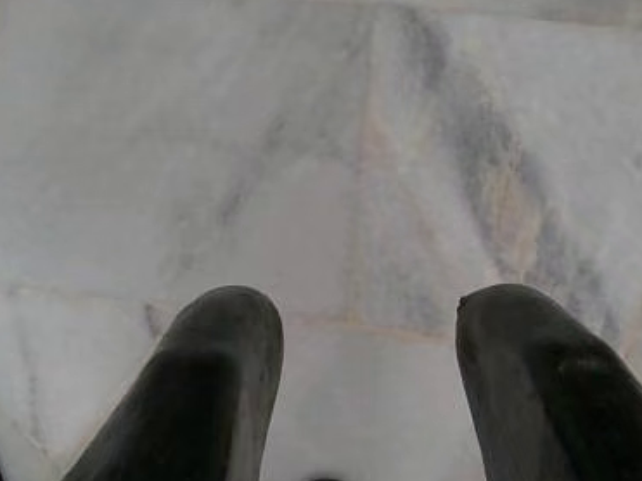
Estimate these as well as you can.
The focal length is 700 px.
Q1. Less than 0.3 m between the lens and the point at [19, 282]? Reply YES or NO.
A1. NO

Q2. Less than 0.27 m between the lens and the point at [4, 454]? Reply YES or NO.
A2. NO

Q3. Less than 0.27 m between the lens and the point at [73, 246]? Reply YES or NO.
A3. NO

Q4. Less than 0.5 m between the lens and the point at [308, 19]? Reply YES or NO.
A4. NO

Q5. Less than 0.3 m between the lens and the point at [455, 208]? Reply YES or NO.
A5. NO

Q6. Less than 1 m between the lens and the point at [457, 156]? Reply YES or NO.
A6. YES

